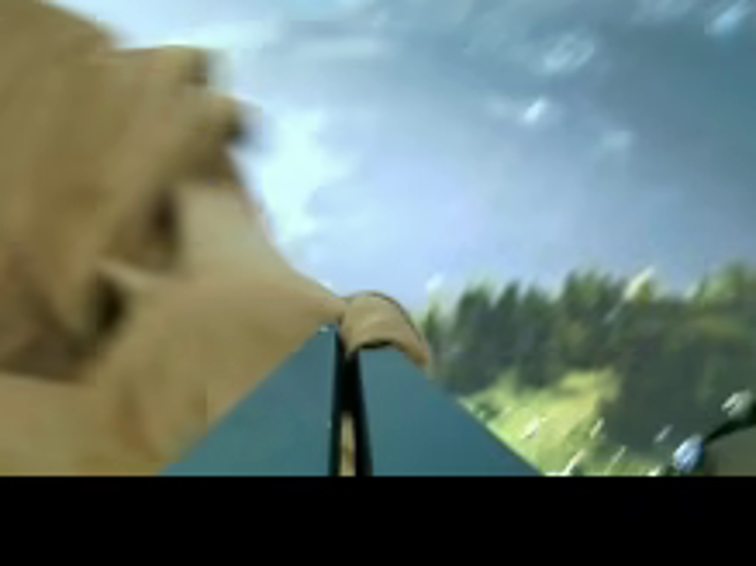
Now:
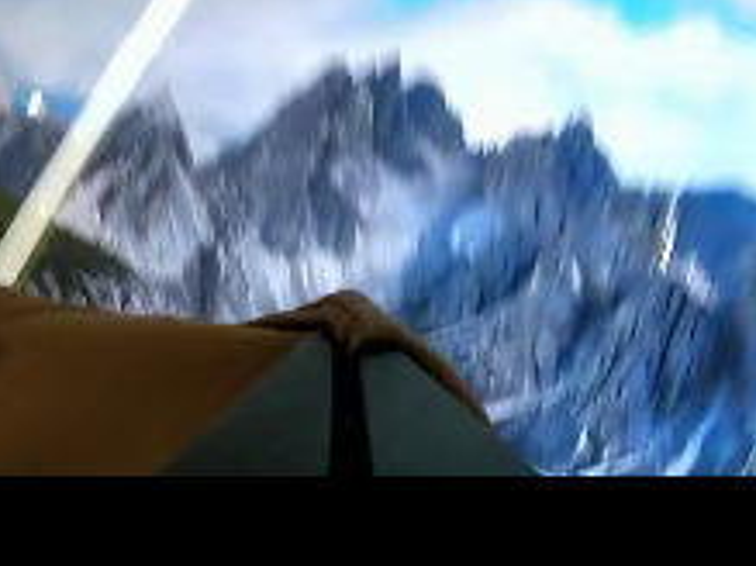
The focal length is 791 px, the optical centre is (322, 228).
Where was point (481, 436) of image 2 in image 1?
on the gripper
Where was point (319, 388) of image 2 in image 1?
on the gripper
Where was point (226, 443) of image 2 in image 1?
on the gripper
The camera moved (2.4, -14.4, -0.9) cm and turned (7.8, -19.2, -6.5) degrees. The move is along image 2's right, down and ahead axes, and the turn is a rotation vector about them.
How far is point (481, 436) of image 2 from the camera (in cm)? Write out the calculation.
Same point in image 1: it moves with the camera, so can't triangulate
Depth by eye ≈ 11.3 cm
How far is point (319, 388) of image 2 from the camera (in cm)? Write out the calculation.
Same point in image 1: it moves with the camera, so can't triangulate
Depth by eye ≈ 12.9 cm
